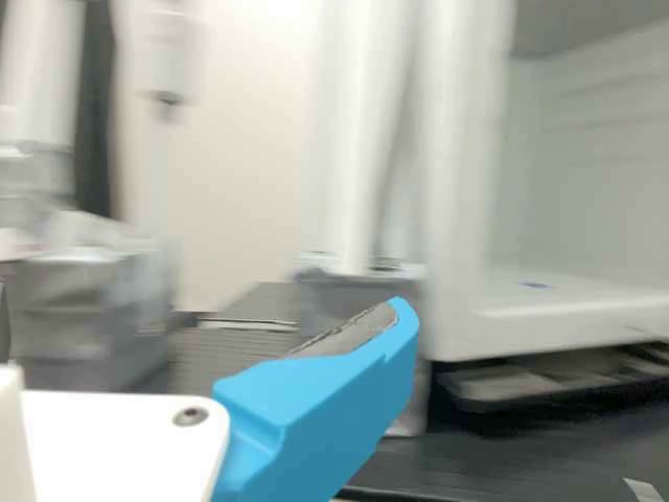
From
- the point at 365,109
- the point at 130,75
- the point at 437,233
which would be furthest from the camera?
the point at 130,75

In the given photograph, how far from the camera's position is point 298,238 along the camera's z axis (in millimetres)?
948

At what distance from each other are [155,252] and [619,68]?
0.55 m

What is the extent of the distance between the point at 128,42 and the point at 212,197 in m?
0.32

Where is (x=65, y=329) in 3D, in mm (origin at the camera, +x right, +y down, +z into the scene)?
(-208, 61, 351)

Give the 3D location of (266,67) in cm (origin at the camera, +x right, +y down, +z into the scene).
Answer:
(-14.4, -36.3, 90.5)

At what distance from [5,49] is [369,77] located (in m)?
0.31

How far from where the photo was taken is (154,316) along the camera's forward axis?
40.1 cm

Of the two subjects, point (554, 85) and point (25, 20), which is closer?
point (25, 20)

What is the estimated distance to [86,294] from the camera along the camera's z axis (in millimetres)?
347

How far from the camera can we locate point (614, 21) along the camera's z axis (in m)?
0.52

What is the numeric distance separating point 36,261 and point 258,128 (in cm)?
63.6

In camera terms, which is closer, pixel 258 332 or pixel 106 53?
pixel 258 332

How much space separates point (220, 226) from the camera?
96.9cm

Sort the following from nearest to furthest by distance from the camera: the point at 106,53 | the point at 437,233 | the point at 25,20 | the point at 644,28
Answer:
1. the point at 437,233
2. the point at 25,20
3. the point at 644,28
4. the point at 106,53

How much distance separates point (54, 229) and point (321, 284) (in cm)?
23.7

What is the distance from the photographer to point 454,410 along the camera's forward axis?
13.44 inches

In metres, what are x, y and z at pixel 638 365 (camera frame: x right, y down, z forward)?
(0.245, 0.094, 0.377)

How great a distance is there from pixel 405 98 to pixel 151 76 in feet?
0.58

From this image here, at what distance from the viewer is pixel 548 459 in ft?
0.94

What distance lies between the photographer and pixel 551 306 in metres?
0.36

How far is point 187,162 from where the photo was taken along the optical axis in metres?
0.96

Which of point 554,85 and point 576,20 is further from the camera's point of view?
point 554,85
